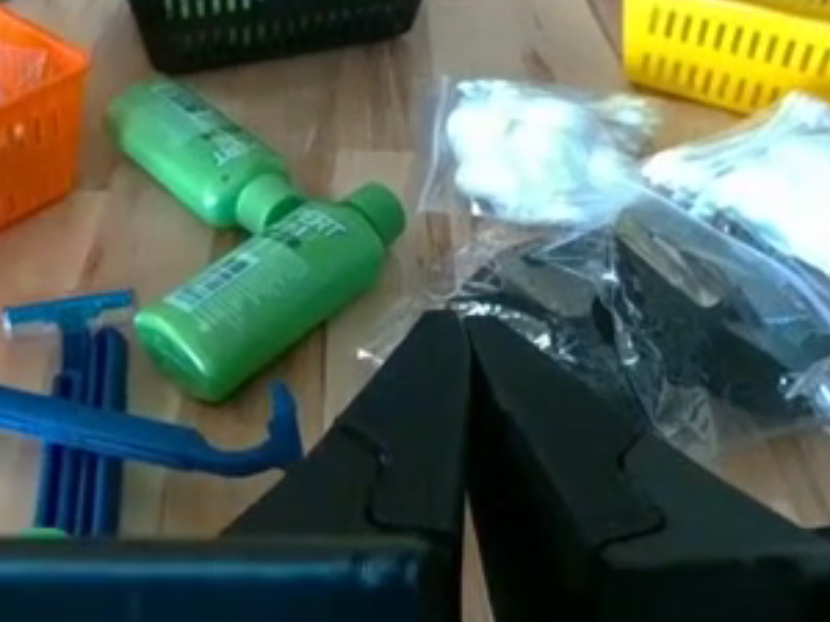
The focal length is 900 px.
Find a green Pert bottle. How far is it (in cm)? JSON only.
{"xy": [291, 277], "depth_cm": 28.6}
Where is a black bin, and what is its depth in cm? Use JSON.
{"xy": [222, 17], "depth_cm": 41.1}
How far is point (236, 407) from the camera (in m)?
0.27
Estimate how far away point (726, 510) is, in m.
0.06
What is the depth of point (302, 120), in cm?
39.9
